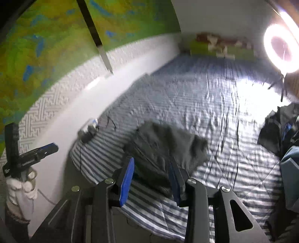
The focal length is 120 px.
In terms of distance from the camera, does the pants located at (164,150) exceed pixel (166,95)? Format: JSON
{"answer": false}
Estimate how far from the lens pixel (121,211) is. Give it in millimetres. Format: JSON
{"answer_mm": 282}
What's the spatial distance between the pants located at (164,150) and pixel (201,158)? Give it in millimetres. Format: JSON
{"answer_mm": 117}
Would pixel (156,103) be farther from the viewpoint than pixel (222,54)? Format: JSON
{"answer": false}
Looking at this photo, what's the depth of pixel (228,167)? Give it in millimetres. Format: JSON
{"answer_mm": 276}
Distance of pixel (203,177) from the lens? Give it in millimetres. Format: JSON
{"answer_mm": 288}
